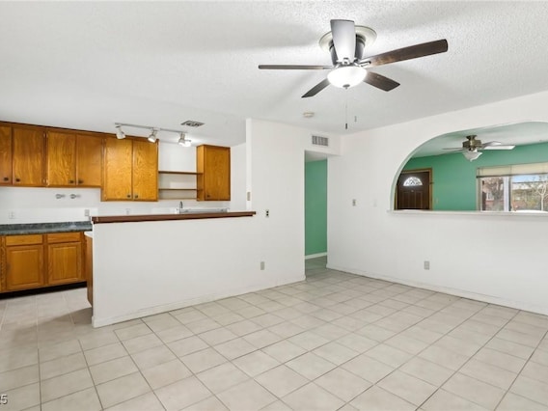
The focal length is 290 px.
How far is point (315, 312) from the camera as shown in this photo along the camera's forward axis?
132 inches

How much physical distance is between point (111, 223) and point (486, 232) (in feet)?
14.6

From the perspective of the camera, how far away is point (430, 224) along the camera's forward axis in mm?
4282

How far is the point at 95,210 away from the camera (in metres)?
4.86

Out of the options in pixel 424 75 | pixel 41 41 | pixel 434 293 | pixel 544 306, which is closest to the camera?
pixel 41 41

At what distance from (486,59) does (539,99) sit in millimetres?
1423

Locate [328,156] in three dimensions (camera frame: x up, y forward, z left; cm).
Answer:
(88, 537, -98)

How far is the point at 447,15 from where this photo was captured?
187cm

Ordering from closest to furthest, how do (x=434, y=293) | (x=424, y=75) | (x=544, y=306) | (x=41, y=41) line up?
(x=41, y=41) → (x=424, y=75) → (x=544, y=306) → (x=434, y=293)

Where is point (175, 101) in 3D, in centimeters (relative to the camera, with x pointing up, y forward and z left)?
(120, 334, 114)

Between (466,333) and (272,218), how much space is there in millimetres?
2597

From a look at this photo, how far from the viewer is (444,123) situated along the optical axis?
4.02 m

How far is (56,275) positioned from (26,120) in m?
2.19

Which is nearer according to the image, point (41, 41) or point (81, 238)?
point (41, 41)

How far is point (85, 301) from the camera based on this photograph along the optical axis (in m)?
3.69

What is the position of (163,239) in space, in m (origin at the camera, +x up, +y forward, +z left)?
(-0.40, 3.38, 1.29)

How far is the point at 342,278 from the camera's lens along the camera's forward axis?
15.9 feet

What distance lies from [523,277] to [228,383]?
3.58m

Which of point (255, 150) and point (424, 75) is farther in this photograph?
point (255, 150)

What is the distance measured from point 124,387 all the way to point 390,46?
3.05 meters

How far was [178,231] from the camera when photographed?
3491mm

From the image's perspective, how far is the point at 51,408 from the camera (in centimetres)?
172

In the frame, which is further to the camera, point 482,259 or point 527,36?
point 482,259
